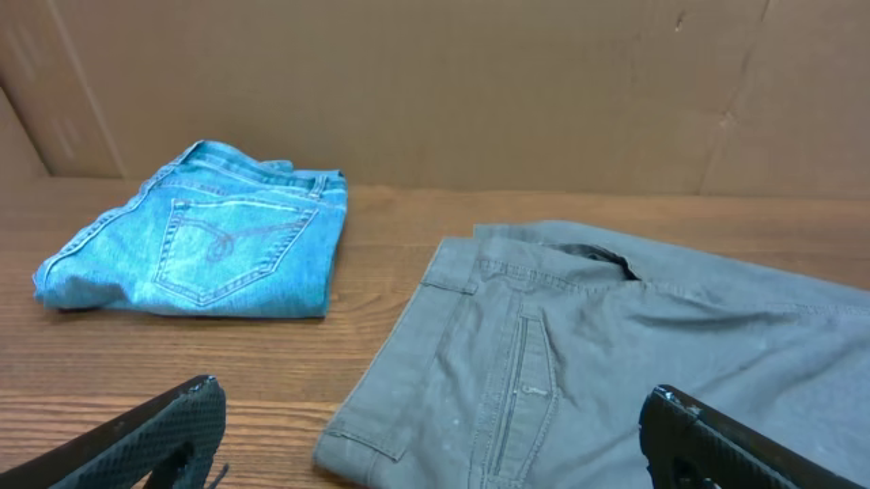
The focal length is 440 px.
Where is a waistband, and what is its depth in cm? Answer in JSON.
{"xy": [212, 154], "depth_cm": 52.6}
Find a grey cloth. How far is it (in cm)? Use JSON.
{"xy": [566, 314], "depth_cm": 38.2}
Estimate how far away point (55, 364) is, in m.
0.322
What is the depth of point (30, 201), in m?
0.557
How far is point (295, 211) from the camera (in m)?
0.452
